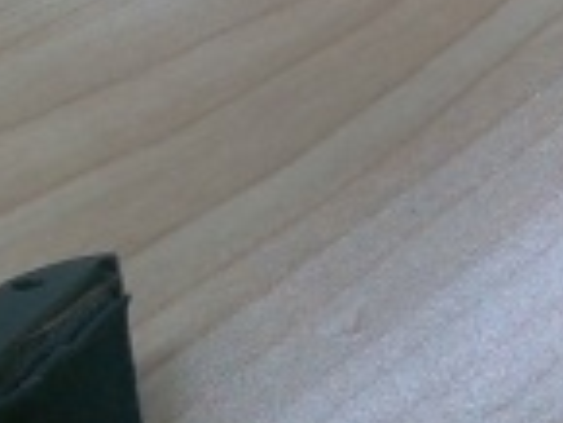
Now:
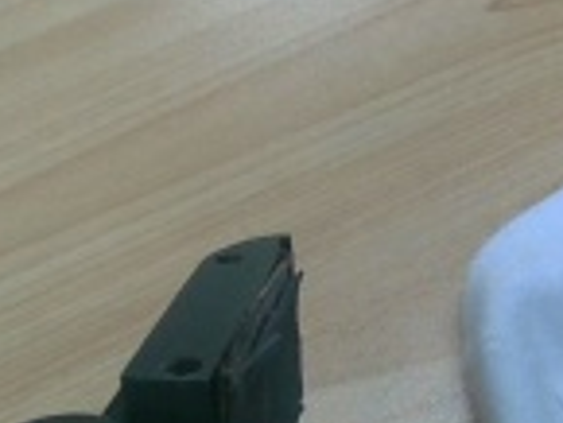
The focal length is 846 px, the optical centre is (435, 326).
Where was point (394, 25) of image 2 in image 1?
out of view
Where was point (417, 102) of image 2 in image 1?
out of view
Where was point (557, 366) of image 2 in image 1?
out of view
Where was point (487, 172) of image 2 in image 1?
out of view
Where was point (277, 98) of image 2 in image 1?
out of view
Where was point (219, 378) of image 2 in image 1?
on the gripper
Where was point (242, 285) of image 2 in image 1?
on the gripper
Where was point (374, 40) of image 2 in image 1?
out of view
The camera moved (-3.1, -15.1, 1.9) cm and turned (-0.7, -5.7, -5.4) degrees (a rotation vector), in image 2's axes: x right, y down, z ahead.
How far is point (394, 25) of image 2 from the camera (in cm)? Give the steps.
Match in image 1: out of view, so can't triangulate
Estimated depth ≈ 18.2 cm
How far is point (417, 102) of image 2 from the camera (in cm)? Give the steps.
Match in image 1: out of view, so can't triangulate
Estimated depth ≈ 17.3 cm
